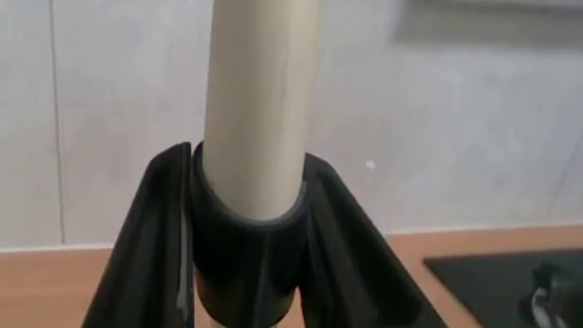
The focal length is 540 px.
range to the spot at pixel 472,305 ... 75.0 cm.
range to the spot at pixel 49,235 ... 72.4 cm.
range to the spot at pixel 20,56 ... 60.4 cm.
